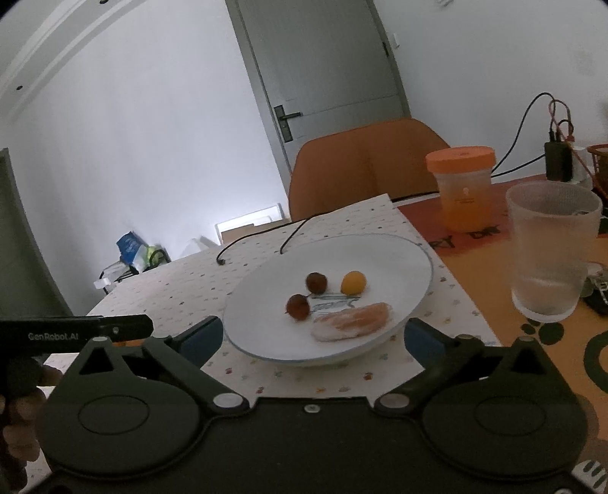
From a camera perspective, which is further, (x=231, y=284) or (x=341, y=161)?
(x=341, y=161)

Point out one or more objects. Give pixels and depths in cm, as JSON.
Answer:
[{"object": "white plate", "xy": [388, 251], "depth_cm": 30.4}, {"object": "orange-lidded jar", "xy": [462, 188], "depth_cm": 32.3}, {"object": "frosted cup", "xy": [551, 258], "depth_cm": 14.5}, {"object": "small yellow fruit", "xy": [353, 282], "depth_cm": 28.3}]

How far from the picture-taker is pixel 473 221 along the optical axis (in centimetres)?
33.9

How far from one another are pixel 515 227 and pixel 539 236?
0.078 ft

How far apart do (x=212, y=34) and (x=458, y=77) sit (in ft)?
4.864

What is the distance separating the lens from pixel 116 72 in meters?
1.371

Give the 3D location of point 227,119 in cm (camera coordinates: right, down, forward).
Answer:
(-52.8, -82.2, 156.6)

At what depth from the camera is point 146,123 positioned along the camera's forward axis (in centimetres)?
154.7

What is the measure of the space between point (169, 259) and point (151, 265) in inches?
7.74

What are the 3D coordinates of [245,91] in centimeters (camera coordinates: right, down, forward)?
(-40.9, -97.9, 149.9)

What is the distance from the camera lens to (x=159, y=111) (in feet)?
4.988

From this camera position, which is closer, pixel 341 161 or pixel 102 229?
pixel 341 161

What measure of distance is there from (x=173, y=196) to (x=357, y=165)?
1480 millimetres

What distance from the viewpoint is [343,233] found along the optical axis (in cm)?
46.0

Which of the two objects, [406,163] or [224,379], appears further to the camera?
[406,163]

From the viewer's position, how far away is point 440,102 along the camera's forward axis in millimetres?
1100

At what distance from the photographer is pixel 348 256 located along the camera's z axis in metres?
0.336

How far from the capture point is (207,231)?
72.64 inches
